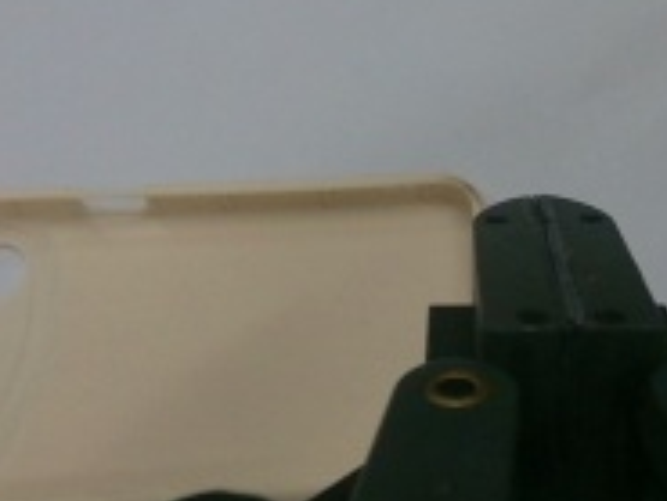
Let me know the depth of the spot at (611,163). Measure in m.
about 0.212 m
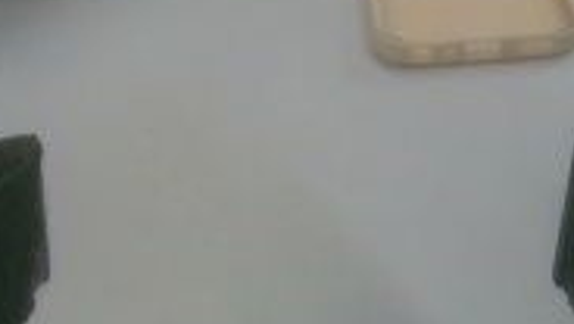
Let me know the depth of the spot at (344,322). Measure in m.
about 0.209 m
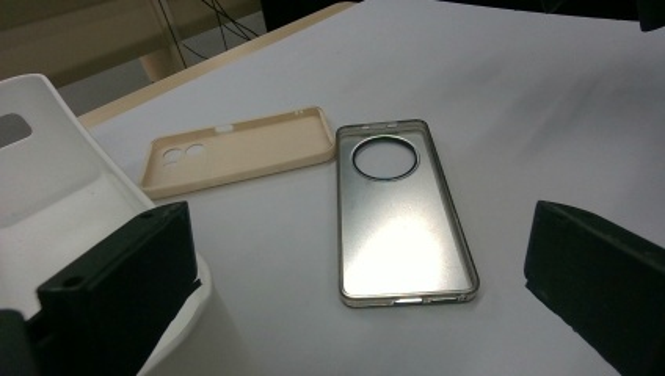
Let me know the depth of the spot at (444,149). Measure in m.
about 0.292 m
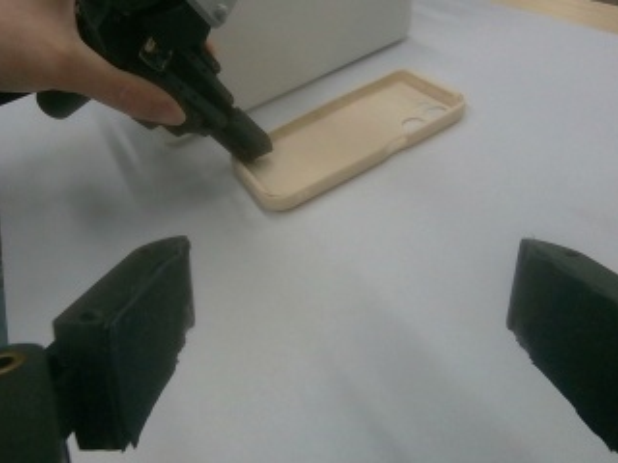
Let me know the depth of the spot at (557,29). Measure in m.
about 0.369 m
